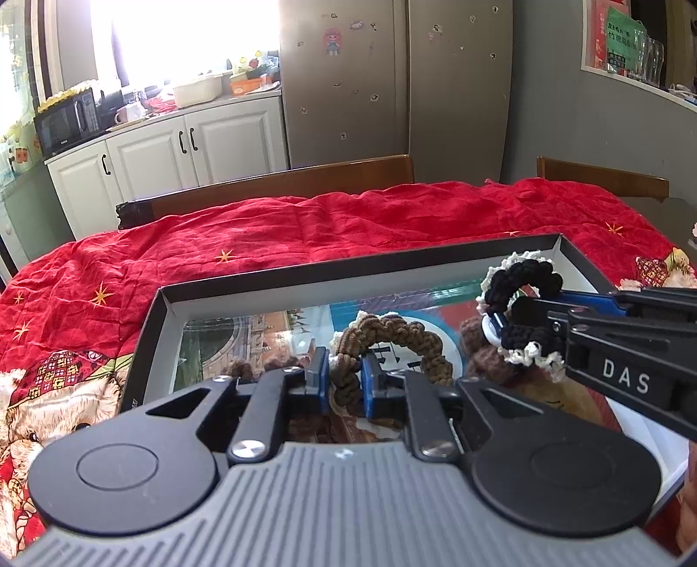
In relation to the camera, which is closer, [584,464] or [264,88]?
[584,464]

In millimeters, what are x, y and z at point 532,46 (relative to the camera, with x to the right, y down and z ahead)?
(757, -934, 895)

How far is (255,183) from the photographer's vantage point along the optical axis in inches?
17.94

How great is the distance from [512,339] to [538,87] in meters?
1.342

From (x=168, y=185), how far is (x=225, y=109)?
476 mm

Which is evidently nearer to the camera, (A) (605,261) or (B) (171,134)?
(A) (605,261)

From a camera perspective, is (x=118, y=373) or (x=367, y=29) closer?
(x=118, y=373)

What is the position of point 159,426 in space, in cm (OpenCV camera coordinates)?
(-4.4, 3.5, 6.2)

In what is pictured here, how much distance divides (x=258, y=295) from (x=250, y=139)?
4.501 feet

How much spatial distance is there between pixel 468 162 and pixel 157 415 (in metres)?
1.385

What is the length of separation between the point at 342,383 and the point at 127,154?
166.6 centimetres

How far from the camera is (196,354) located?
7.64 inches

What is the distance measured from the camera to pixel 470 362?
165 millimetres

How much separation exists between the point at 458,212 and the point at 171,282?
29.2cm

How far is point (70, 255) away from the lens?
1.012 ft

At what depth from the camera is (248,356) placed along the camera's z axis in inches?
7.61

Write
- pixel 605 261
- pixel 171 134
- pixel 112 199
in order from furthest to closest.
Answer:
pixel 112 199 → pixel 171 134 → pixel 605 261

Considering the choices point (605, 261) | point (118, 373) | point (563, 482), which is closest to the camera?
point (563, 482)

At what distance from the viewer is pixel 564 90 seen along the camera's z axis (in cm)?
84.1

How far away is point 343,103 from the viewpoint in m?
1.024

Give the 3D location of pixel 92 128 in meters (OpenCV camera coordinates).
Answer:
(-1.247, -0.736, 1.109)

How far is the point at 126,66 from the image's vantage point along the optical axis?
1.293 meters

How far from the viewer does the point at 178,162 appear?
134.6cm
